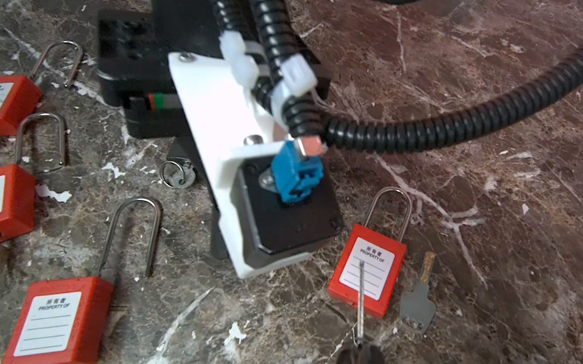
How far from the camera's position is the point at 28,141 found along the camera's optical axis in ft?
1.05

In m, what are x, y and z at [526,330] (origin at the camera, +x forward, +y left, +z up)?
(0.190, -0.154, -0.092)

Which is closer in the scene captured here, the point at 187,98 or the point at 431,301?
the point at 187,98

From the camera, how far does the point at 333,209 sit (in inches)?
4.47

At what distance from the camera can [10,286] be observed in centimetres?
26.0

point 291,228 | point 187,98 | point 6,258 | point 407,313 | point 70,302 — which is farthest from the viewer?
point 6,258

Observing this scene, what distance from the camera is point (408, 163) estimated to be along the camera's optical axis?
259 millimetres

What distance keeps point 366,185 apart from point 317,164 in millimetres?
166

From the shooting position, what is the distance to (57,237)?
0.893ft

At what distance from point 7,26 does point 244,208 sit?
1.376ft

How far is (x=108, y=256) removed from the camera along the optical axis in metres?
0.26

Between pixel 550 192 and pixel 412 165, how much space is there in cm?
11.3

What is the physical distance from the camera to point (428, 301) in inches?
8.13

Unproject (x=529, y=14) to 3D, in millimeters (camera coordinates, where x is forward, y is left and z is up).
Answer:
(323, -269, 178)

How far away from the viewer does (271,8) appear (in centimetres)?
9.5

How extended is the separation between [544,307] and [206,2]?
257 millimetres

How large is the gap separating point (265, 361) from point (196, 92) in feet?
0.51

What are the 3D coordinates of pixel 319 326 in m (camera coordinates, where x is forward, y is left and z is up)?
(0.214, -0.020, -0.087)

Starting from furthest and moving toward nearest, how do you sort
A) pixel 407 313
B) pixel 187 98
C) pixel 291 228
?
pixel 407 313 > pixel 187 98 > pixel 291 228

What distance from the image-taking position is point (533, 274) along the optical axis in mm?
204

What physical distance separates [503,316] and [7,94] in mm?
412

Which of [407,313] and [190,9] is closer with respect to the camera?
[190,9]

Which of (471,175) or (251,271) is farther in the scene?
(471,175)
